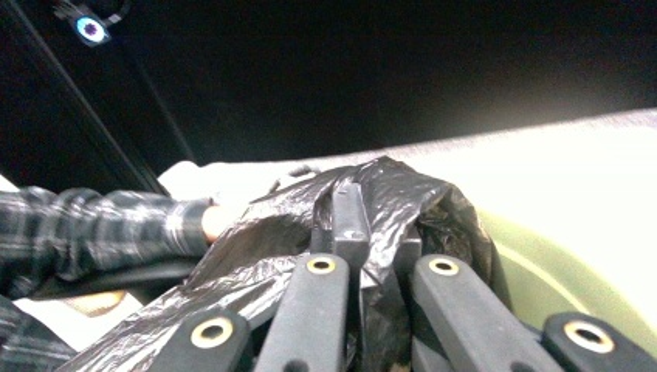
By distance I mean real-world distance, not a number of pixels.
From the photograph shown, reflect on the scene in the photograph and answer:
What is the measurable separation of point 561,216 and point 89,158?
1.276 metres

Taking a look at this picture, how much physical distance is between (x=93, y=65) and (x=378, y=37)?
2.934 feet

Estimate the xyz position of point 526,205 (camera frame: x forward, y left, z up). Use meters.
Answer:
(0.440, -0.260, -0.026)

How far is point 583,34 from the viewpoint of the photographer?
100.9cm

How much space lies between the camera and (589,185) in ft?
1.468

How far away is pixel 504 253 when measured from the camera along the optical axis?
0.209 metres

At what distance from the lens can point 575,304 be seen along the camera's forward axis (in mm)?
179

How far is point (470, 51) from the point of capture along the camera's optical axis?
1.053m

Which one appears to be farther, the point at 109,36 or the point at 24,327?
the point at 109,36

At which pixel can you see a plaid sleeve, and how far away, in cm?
(93, 225), 43.7 cm

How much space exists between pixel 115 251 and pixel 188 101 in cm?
90.7

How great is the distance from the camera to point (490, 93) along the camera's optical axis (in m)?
1.143

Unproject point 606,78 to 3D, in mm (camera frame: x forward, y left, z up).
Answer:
(1094, -911, 352)

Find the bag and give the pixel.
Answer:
(256, 233)

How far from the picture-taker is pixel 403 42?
1043 mm

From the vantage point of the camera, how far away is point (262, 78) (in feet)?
3.746

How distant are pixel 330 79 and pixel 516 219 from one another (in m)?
1.018

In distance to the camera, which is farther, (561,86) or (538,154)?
(561,86)
